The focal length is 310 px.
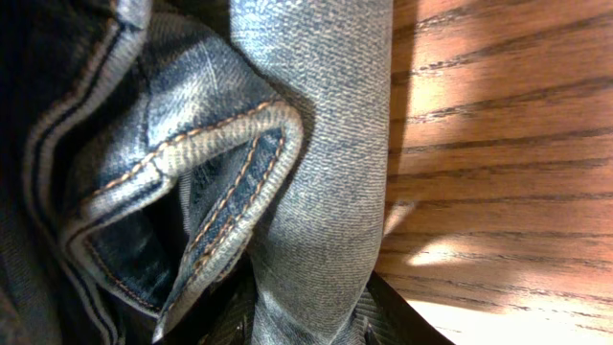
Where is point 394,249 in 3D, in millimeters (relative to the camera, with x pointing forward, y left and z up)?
(89, -26, -23)

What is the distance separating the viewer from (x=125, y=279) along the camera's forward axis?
0.084m

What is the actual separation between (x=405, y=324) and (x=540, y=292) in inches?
1.60

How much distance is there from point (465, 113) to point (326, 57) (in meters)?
0.034

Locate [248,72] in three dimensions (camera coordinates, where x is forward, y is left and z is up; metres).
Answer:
(0.063, 0.011, 0.020)

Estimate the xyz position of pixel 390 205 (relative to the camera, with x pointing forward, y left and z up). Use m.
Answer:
(0.085, -0.024, -0.009)

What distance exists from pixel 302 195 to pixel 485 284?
55 mm

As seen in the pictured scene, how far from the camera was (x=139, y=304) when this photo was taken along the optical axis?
0.086 m

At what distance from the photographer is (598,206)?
0.064m

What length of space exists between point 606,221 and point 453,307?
0.042 meters

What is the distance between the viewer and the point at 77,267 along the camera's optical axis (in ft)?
0.261

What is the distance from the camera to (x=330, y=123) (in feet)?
0.208

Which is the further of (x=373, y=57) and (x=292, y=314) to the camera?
(x=292, y=314)

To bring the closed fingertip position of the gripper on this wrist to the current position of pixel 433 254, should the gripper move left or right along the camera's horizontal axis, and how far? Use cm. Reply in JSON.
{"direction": "right", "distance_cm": 3.5}

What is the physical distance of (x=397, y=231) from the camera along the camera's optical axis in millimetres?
87

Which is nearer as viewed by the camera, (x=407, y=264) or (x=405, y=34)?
(x=405, y=34)

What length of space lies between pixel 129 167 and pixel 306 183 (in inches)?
1.45

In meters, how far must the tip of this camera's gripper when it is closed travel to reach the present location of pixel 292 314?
0.013

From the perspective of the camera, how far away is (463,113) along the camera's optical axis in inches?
2.70

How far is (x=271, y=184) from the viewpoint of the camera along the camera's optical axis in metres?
0.065

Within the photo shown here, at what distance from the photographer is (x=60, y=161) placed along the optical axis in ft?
0.235

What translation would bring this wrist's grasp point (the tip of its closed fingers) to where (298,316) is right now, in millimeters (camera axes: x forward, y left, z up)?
(-13, 1, -4)
